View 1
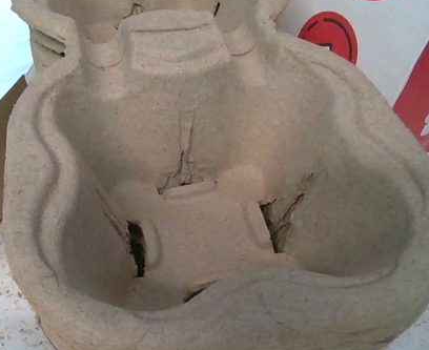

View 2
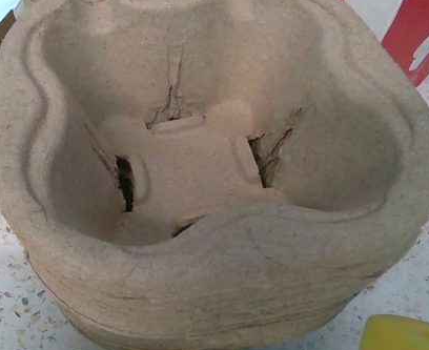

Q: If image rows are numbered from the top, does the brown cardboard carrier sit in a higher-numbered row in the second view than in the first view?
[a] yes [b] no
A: b
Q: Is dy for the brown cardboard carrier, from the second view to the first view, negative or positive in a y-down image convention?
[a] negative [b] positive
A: b
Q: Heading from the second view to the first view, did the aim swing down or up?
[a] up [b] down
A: a
